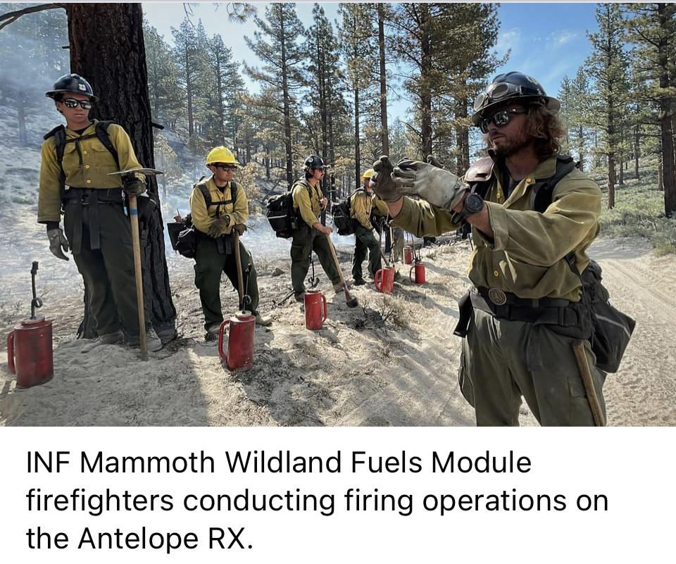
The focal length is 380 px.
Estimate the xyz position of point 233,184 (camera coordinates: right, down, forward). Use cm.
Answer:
(-149, -138, 540)

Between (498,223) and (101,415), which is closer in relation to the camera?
(498,223)

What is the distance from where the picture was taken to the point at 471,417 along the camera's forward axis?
3625 millimetres

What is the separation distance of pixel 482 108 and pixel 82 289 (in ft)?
34.1

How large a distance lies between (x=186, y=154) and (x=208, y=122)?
4.46 meters

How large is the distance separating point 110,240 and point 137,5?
3.11m

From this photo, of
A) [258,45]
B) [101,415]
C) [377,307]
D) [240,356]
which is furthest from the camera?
[258,45]

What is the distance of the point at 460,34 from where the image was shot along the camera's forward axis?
12.8 m

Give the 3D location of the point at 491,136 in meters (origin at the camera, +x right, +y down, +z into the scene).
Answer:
(0.85, -0.80, 2.09)

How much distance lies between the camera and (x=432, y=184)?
5.75ft

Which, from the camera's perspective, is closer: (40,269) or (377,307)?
(377,307)

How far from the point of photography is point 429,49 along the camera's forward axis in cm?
1299

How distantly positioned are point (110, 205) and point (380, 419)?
356cm

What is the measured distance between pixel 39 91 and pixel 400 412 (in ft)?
181

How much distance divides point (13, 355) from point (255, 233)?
2078 centimetres

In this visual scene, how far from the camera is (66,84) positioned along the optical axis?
377 centimetres

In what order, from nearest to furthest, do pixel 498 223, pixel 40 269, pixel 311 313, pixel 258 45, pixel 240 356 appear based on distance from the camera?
pixel 498 223 → pixel 240 356 → pixel 311 313 → pixel 40 269 → pixel 258 45

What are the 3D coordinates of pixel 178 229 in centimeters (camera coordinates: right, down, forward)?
(-231, -75, 549)

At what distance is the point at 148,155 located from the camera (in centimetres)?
501

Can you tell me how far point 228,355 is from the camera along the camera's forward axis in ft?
12.8

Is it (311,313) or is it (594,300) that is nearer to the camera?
(594,300)

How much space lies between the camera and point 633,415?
3510mm

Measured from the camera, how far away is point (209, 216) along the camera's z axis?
5.11 m
